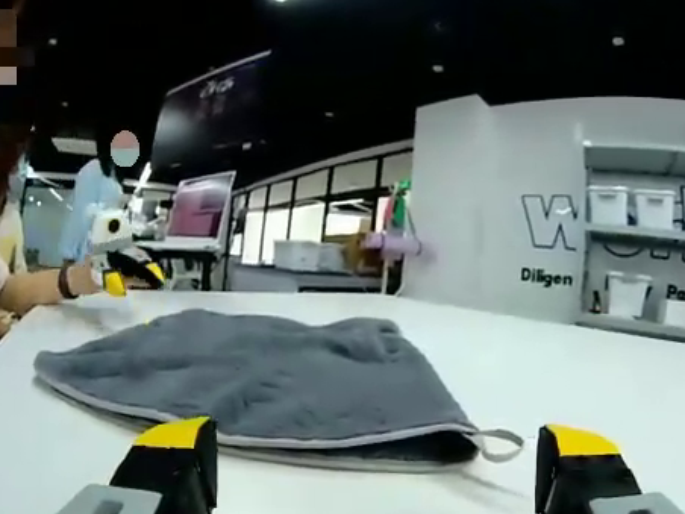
<question>Which lies at the greater depth: pixel [594, 153] or pixel [220, 208]?</question>
<answer>pixel [594, 153]</answer>
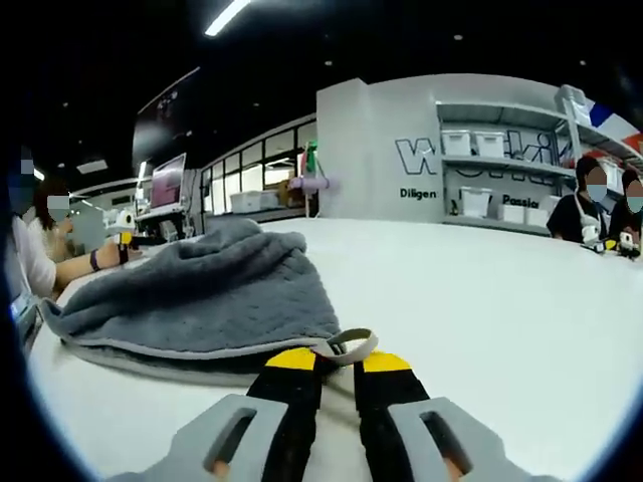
<question>Which lies at the greater depth: pixel [423, 164] or pixel [226, 169]?</question>
<answer>pixel [226, 169]</answer>
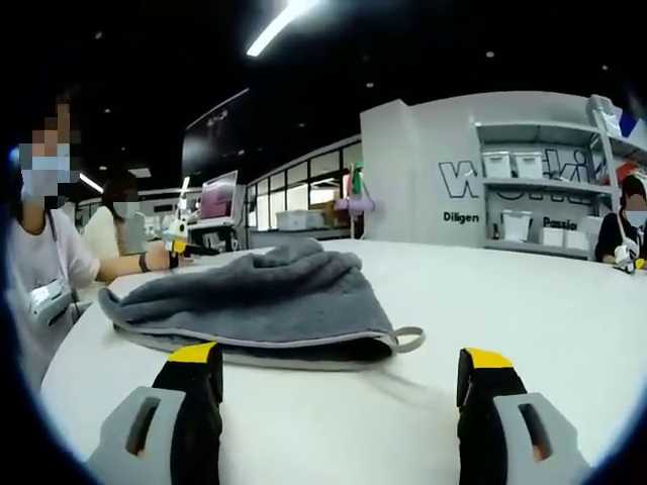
<question>Which lies at the greater depth: pixel [334, 179] or pixel [464, 215]?</question>
<answer>pixel [334, 179]</answer>
